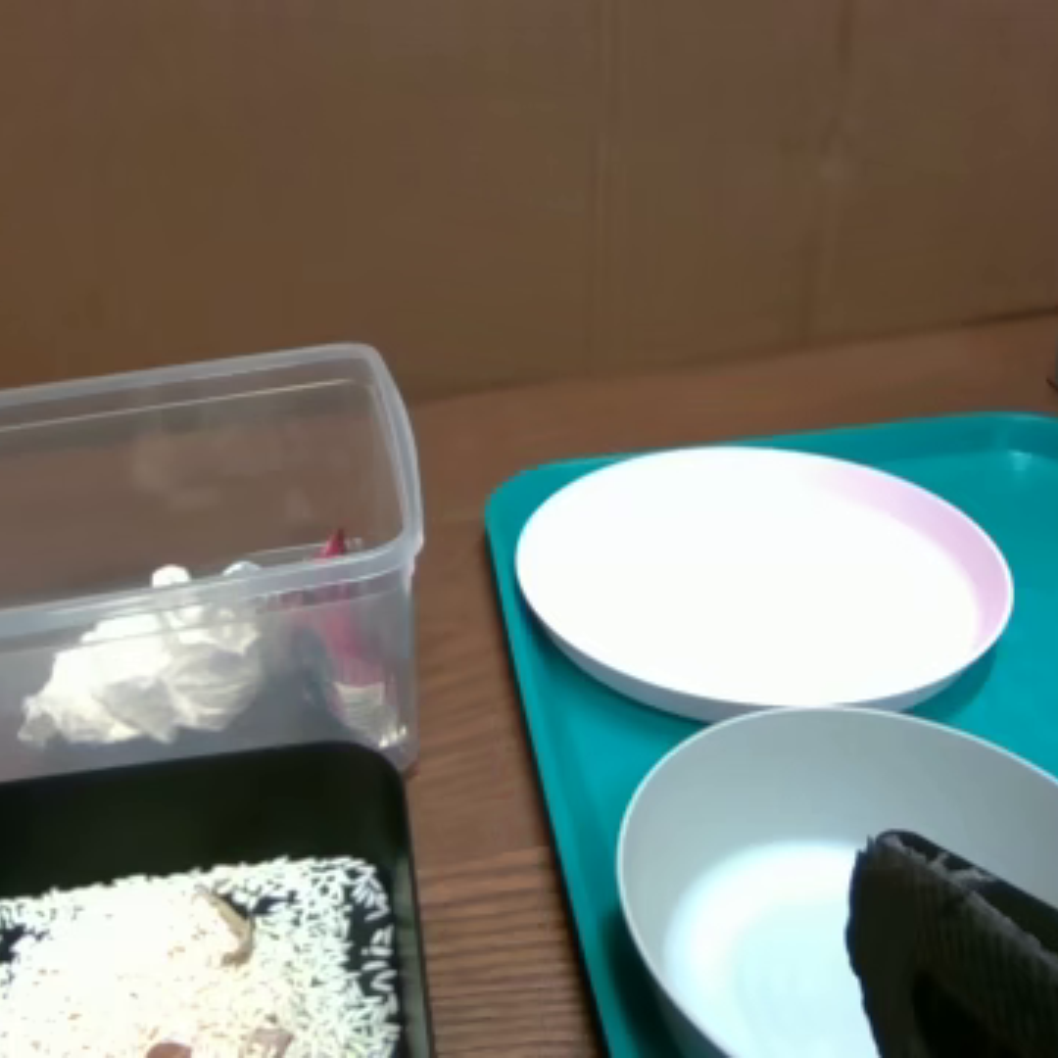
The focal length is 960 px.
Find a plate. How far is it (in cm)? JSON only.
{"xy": [753, 577], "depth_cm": 39.8}
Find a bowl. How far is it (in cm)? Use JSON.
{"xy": [771, 794], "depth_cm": 27.1}
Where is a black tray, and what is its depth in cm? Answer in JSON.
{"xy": [60, 833], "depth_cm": 28.8}
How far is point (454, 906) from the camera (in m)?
0.282
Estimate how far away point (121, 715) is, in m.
0.290
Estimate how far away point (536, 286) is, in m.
0.586
